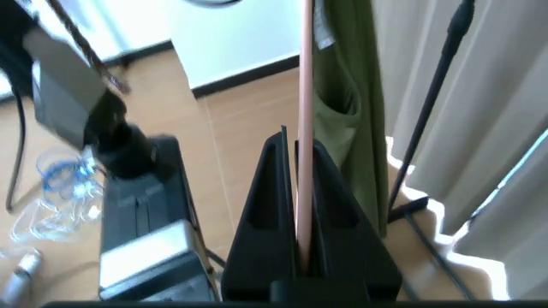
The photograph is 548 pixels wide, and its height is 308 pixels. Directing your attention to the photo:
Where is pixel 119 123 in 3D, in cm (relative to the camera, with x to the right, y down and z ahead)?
(-23.4, -4.8, 41.9)

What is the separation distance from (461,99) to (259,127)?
105.5 cm

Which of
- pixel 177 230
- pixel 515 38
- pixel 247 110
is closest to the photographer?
pixel 177 230

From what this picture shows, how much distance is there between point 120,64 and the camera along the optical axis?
2.407 meters

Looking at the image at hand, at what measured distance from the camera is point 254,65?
1923 mm

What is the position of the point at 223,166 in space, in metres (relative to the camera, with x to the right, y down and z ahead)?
(-0.263, 0.061, 1.484)

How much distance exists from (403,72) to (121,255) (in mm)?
1009

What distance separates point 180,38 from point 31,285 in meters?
1.437

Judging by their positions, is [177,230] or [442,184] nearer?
[177,230]

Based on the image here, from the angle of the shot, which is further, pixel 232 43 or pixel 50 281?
pixel 232 43

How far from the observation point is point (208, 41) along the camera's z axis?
169.6 centimetres

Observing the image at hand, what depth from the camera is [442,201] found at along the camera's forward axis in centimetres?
106.1

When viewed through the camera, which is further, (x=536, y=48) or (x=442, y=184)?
(x=442, y=184)

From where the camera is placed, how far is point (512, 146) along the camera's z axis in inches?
26.36

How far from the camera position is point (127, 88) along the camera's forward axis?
216.1cm

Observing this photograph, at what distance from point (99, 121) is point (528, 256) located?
3.529 feet

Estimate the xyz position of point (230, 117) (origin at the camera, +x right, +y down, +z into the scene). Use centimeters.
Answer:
(-26.2, -23.2, 172.0)

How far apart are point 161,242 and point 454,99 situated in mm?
821

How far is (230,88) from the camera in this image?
1.901 meters

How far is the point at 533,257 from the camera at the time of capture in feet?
2.457

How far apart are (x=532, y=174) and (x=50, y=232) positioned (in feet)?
6.332

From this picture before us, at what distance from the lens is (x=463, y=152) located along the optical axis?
0.833 meters

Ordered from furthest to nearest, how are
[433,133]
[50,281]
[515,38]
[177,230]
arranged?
[50,281] > [433,133] > [515,38] > [177,230]
